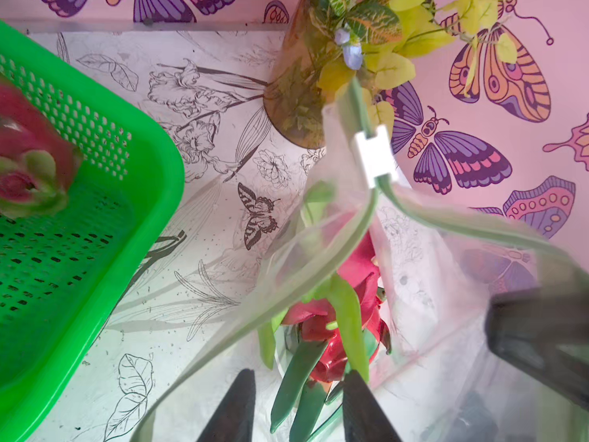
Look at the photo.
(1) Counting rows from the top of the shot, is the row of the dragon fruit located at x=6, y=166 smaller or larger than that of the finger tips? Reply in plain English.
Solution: The row number is smaller for the dragon fruit located at x=6, y=166.
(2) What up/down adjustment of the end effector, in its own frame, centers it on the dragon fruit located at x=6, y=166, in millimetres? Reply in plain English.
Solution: The up/down move of the end effector in its own frame that lines it up with the dragon fruit located at x=6, y=166 is 42 millimetres up.
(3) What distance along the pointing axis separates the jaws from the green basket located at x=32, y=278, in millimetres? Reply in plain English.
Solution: The approach-axis offset between the TCP and the green basket located at x=32, y=278 is 136 millimetres.
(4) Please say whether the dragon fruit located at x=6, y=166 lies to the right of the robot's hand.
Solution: No
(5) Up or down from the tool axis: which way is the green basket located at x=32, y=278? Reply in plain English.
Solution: In the gripper's own frame, the vertical direction toward the green basket located at x=32, y=278 is down.
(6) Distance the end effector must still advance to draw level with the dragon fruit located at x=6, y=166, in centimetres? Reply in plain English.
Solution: The approach-axis offset between the TCP and the dragon fruit located at x=6, y=166 is 12.7 centimetres.
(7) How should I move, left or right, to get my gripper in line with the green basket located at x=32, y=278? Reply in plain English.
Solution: The side of the gripper that the green basket located at x=32, y=278 is on is the left.
